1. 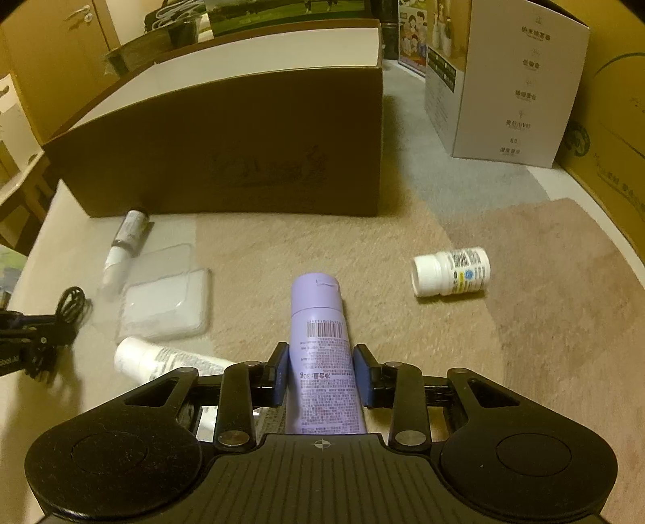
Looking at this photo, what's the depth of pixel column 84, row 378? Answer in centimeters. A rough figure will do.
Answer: 17 centimeters
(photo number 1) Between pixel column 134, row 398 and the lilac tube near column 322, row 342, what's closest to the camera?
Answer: pixel column 134, row 398
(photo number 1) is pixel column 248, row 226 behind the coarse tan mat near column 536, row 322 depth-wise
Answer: yes
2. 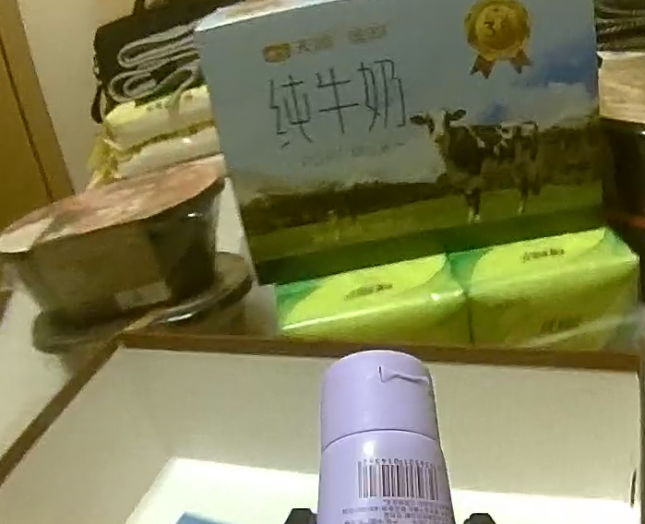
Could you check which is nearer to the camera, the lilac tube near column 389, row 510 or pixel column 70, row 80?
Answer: the lilac tube near column 389, row 510
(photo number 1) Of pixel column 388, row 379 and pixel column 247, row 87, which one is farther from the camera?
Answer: pixel column 247, row 87
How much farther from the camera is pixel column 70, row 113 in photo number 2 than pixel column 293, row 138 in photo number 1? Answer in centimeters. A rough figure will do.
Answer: 148 centimeters
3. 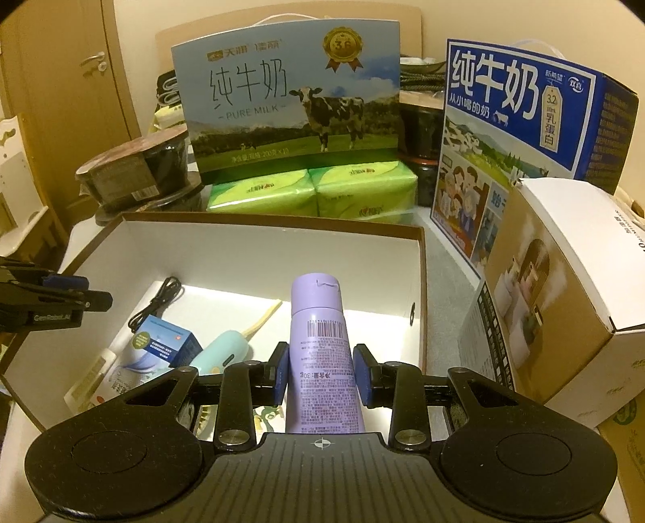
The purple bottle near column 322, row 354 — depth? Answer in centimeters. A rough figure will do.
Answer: 12 centimeters
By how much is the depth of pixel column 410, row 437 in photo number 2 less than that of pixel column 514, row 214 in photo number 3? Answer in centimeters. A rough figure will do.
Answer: 4 centimeters
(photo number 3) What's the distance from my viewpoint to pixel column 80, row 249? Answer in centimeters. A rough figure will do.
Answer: 47 centimeters
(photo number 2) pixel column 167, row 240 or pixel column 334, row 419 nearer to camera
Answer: pixel column 334, row 419
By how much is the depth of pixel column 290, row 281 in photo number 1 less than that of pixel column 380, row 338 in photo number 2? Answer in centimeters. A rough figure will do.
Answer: 27 centimeters
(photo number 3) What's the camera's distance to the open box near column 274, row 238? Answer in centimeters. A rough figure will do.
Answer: 27 centimeters
